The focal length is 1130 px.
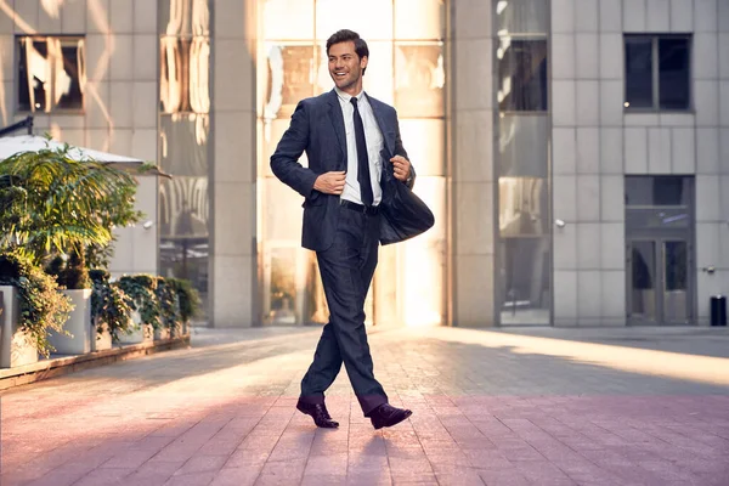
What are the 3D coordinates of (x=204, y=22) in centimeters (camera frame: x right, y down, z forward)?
(-406, -561, 2861)

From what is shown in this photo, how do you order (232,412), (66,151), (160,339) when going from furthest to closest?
(160,339), (66,151), (232,412)

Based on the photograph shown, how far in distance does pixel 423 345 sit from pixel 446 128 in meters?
11.4

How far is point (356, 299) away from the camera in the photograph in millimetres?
6258

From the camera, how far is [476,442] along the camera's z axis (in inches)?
237

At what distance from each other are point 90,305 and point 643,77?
770 inches

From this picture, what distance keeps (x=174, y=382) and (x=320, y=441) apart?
4.91 meters

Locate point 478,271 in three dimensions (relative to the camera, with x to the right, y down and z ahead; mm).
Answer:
(2863, 720, 28359)

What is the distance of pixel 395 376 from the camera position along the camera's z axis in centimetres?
1146

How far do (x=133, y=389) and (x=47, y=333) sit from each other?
2.48 metres

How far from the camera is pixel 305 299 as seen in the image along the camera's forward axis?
28.6m

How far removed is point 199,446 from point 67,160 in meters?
7.50

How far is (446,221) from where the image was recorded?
29.0m

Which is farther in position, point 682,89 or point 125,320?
point 682,89

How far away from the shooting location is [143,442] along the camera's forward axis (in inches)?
236

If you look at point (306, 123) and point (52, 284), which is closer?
point (306, 123)

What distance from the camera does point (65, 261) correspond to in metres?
13.4

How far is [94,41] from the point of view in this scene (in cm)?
2862

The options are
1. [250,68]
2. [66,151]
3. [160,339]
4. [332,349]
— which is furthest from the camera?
[250,68]

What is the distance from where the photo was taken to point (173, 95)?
28516 millimetres

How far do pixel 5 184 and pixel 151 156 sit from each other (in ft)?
52.2

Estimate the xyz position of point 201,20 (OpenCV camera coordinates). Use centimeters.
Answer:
(-416, -567, 2862)

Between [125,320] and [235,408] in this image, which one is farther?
[125,320]
